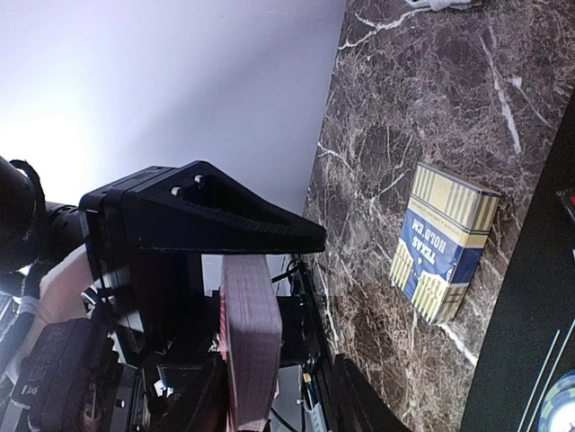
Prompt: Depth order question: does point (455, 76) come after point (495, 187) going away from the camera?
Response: yes

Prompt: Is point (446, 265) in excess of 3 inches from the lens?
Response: yes

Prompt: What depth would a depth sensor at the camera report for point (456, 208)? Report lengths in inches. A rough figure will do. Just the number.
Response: 6

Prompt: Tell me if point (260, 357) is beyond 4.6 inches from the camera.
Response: no

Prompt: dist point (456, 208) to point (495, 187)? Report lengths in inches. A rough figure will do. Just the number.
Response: 1

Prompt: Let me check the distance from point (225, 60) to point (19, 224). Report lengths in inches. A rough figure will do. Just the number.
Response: 17

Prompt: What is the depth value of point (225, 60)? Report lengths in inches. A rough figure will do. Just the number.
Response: 18

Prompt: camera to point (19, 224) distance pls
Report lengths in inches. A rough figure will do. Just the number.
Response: 5

